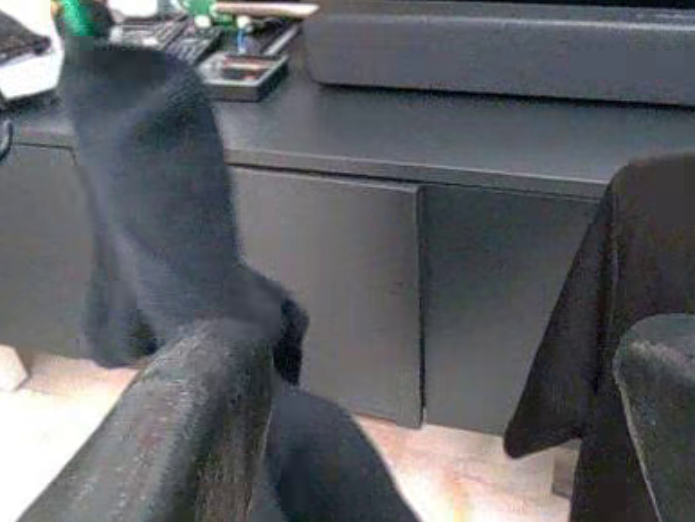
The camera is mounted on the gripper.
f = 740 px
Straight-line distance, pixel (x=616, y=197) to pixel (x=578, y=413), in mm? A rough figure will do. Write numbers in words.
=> One hundred fifty-five millimetres
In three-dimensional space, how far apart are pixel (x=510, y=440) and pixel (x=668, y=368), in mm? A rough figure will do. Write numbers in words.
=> Four hundred fifty-nine millimetres
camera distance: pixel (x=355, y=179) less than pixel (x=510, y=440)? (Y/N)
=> N
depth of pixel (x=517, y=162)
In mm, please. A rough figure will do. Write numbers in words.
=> Six hundred forty millimetres
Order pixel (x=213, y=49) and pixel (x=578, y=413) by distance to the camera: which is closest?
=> Pixel (x=578, y=413)
